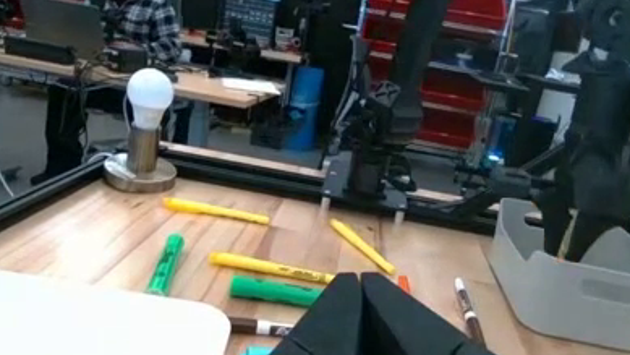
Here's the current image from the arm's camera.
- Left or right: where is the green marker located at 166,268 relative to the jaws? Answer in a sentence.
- To reach the green marker located at 166,268, the hand has to go left.
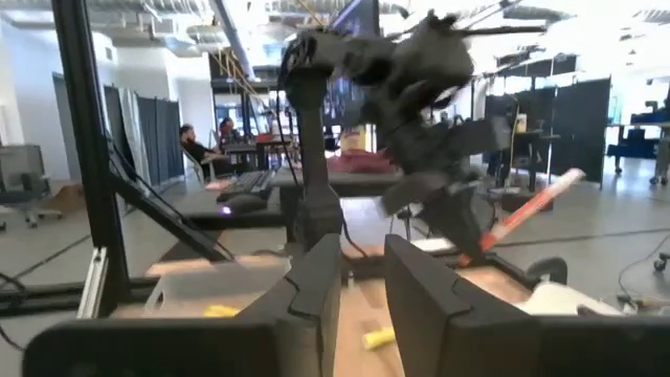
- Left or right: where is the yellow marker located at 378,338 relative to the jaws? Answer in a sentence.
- To reach the yellow marker located at 378,338, the hand has to go right.
